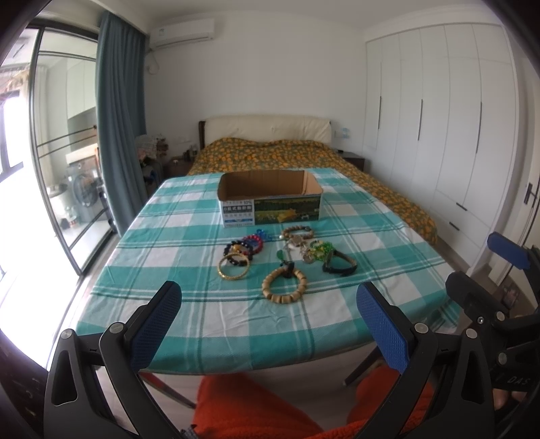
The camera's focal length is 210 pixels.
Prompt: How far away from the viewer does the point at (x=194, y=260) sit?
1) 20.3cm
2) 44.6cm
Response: 2

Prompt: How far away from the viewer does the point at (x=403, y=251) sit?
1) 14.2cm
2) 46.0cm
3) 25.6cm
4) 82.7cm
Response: 2

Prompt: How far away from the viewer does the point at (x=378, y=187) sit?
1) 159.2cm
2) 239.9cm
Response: 1

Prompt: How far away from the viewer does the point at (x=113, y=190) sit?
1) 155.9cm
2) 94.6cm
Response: 1

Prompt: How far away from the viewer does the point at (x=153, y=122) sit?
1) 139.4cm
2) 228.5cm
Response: 2

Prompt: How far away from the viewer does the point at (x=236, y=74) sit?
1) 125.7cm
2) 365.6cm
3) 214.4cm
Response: 3

